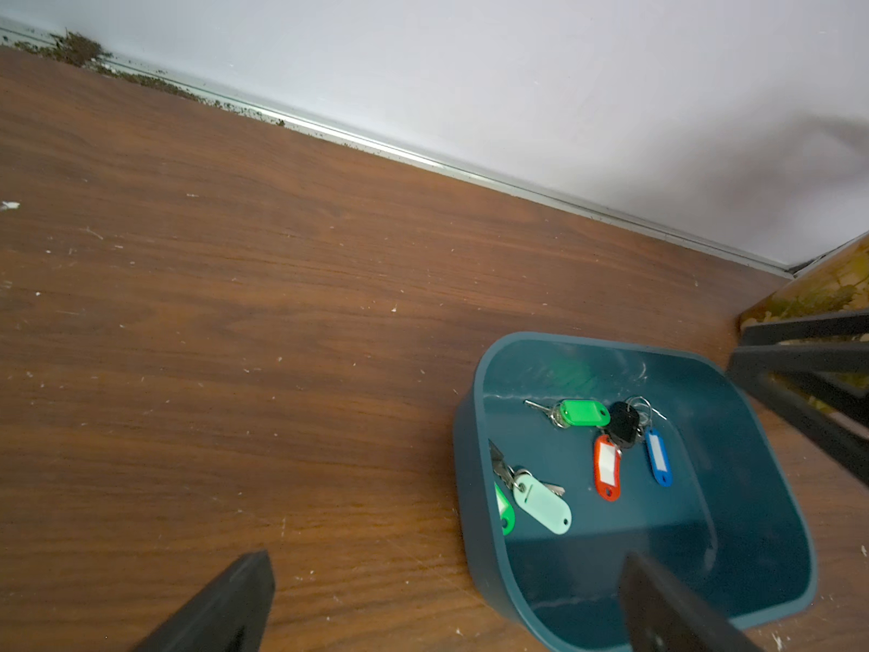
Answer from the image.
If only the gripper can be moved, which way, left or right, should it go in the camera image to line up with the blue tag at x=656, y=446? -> Right.
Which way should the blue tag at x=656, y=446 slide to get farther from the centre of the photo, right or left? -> Right.
